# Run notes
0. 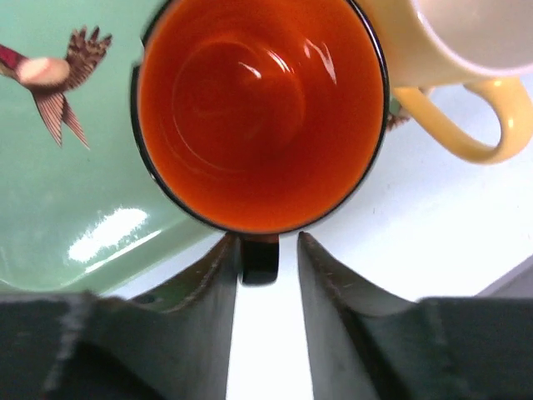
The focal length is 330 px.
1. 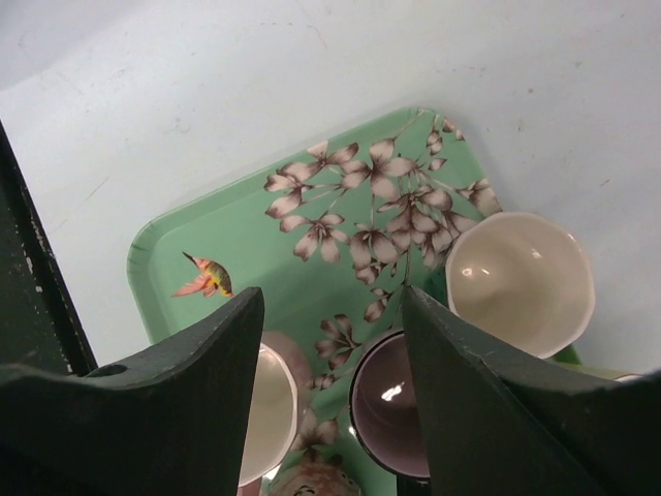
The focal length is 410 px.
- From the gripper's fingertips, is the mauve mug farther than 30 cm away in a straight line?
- Nope
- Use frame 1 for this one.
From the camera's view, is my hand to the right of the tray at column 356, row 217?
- Nope
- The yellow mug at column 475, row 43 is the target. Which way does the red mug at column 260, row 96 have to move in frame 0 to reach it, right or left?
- Right
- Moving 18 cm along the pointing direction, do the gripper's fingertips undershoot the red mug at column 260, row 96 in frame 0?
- Nope
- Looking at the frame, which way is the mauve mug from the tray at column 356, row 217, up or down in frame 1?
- Down
